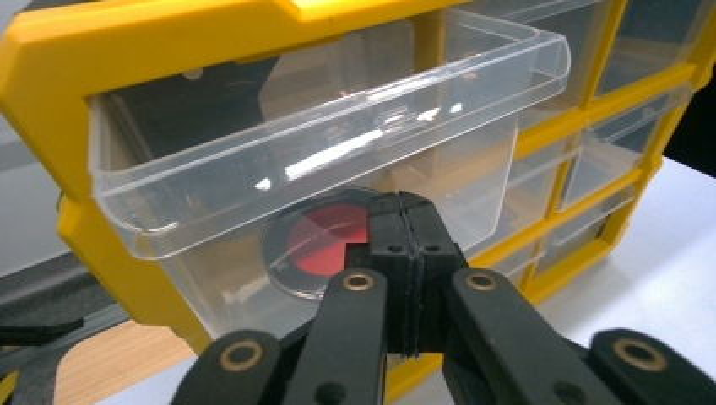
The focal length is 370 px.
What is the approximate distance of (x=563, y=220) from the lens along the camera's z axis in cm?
29.6

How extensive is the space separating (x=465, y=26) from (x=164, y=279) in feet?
0.458

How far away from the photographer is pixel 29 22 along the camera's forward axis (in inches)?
3.23

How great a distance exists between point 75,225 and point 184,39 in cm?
6.2

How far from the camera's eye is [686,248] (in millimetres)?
403

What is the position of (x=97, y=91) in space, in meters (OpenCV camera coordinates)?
(-0.064, -0.027, 0.090)

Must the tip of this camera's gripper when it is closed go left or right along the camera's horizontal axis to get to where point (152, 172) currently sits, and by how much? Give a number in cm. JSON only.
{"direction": "left", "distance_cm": 4.7}

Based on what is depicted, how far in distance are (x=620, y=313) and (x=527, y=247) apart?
153 mm

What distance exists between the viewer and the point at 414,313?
8.5 cm

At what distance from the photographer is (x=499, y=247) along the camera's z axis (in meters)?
0.273

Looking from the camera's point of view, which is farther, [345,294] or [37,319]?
[37,319]

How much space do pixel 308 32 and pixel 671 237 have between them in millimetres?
495

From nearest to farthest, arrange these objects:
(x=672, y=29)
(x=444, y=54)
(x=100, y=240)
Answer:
(x=100, y=240)
(x=444, y=54)
(x=672, y=29)

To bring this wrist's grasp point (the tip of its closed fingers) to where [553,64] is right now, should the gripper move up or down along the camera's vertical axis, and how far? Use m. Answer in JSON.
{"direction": "up", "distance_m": 0.044}

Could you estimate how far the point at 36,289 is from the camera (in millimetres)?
1217

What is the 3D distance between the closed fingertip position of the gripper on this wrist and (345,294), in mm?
45

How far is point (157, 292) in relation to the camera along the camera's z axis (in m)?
0.130

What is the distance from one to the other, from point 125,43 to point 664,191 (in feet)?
1.964

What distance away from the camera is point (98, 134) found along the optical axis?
3.39 inches

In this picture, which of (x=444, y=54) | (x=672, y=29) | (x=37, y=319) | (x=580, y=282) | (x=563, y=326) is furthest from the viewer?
(x=37, y=319)

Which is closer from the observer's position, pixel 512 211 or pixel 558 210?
pixel 512 211

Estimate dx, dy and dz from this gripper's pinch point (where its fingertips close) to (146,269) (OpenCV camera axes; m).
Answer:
(-0.082, 0.016, 0.010)

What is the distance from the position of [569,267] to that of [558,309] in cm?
4.4

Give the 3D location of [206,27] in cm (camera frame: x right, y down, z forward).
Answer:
(-3.9, -4.5, 9.4)

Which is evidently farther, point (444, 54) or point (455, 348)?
point (444, 54)

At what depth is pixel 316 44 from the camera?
0.120 metres

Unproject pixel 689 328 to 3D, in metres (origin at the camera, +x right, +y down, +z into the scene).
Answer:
(0.308, 0.117, 0.336)
